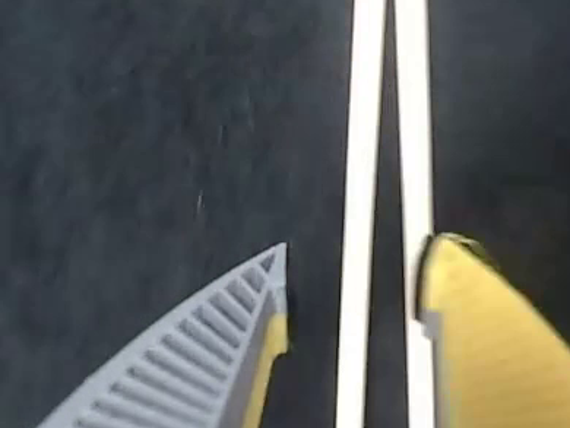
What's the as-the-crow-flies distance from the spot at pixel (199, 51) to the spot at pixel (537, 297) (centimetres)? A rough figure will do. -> 9 centimetres.
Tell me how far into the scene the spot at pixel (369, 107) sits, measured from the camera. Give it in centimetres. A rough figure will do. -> 13 centimetres.
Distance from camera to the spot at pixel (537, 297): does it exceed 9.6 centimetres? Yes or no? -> Yes.
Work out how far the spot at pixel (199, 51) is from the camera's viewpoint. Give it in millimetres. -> 134 millimetres.
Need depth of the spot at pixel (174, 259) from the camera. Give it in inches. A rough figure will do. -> 6 inches.
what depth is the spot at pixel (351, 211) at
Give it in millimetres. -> 139 millimetres.
